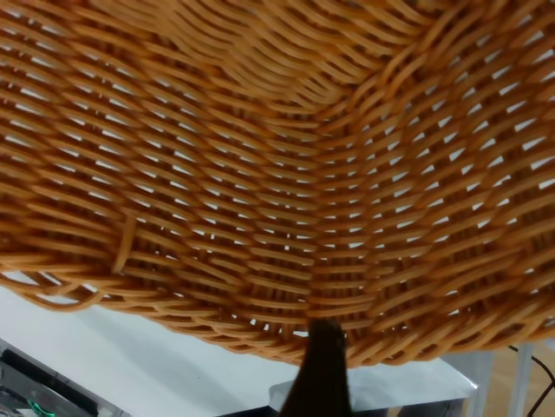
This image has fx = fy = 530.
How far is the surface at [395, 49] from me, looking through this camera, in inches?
Around 7.4 in
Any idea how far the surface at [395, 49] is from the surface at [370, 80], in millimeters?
Around 15 mm
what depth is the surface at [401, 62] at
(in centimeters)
Around 18.7 cm
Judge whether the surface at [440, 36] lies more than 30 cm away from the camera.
No
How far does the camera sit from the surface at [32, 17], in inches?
Around 7.5 in
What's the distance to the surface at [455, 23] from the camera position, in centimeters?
Around 17.1 cm
